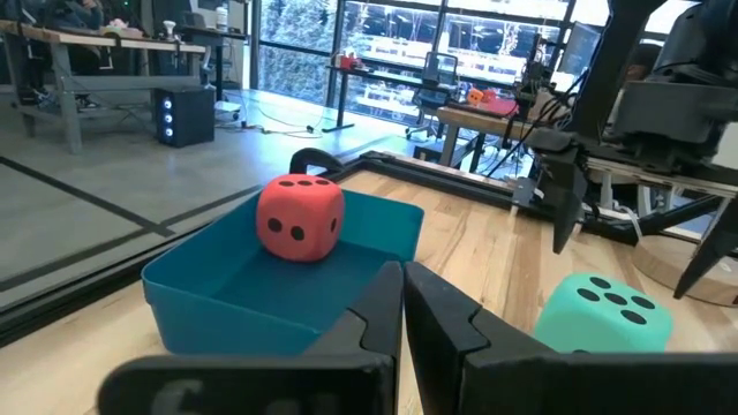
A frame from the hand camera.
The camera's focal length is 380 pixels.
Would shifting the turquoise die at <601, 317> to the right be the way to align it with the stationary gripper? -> no
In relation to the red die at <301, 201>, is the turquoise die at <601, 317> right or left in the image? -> right
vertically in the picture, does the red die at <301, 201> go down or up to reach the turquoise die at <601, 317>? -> down
